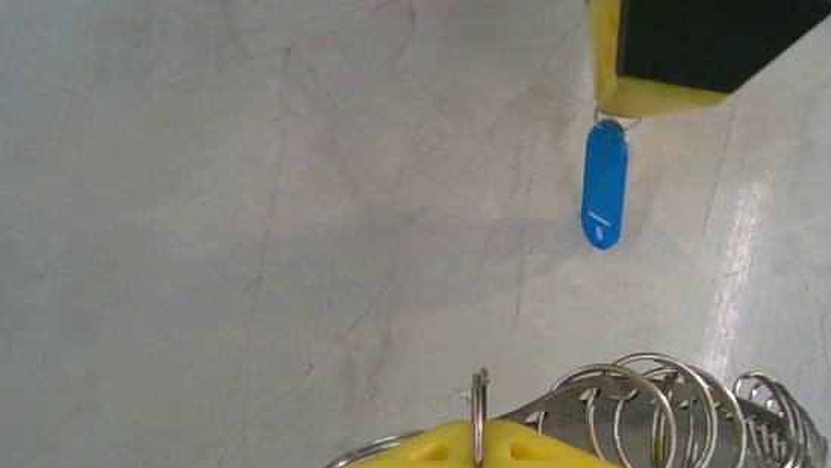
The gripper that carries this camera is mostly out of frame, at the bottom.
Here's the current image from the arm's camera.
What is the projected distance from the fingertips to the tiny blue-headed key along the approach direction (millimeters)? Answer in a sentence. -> It's 141 mm.
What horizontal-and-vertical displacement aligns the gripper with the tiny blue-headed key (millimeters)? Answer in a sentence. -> Jog 48 mm to the right and 5 mm up.
